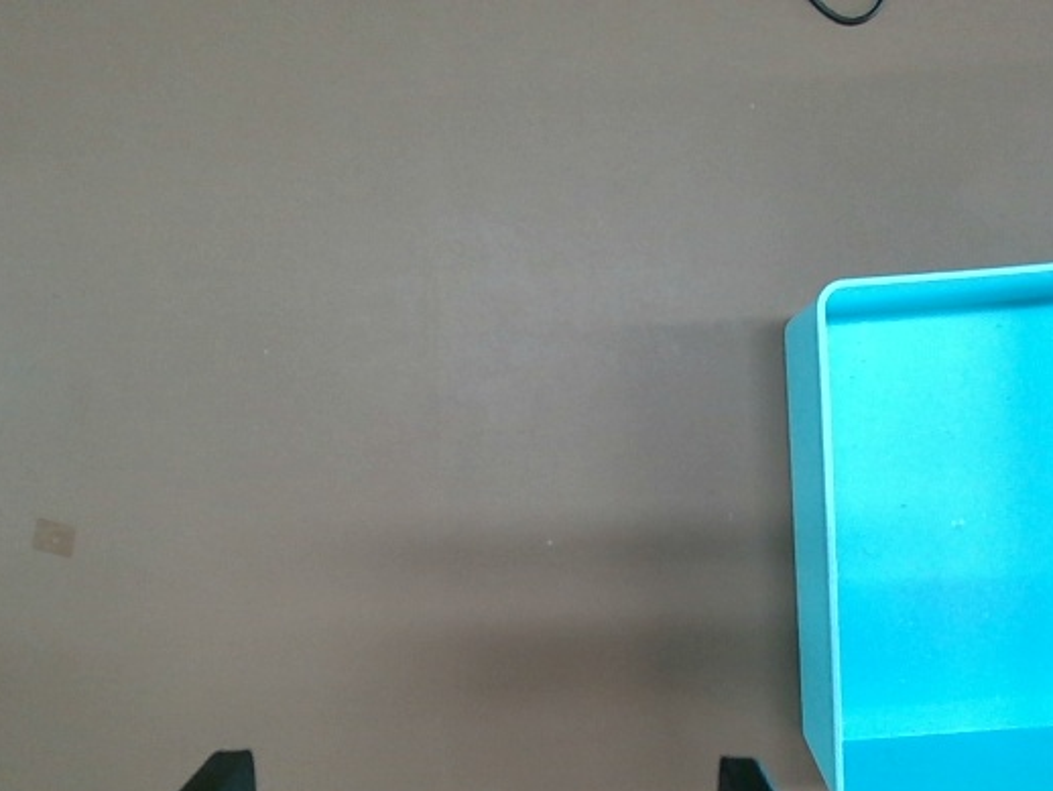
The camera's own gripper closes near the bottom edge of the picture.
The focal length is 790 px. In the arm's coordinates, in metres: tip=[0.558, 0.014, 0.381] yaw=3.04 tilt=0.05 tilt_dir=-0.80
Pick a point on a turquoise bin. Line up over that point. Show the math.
Turquoise bin: pixel (814, 611)
Spot straight below the gripper: (545, 530)
Gap right in the picture ≈ 0.171 m
Gap up in the picture ≈ -0.046 m
Picture right, in the arm's axes = (cos(yaw), sin(yaw)) = (cos(3.04), sin(3.04)) = (-0.995, 0.101)
Picture up, in the arm's axes = (-sin(yaw), cos(yaw)) = (-0.101, -0.995)
Move = gap right × picture right + gap up × picture up = 0.171 × (-0.995, 0.101) + (-0.046) × (-0.101, -0.995) = (-0.165, 0.063) m
Target = tip + move = (0.558, 0.014) + (-0.165, 0.063) = (0.393, 0.077) m
Distance to move = √((-0.165)² + 0.063²) = 0.177 m
Lined up already (within 0.02 m)? 0.177 ≥ 0.02, so no
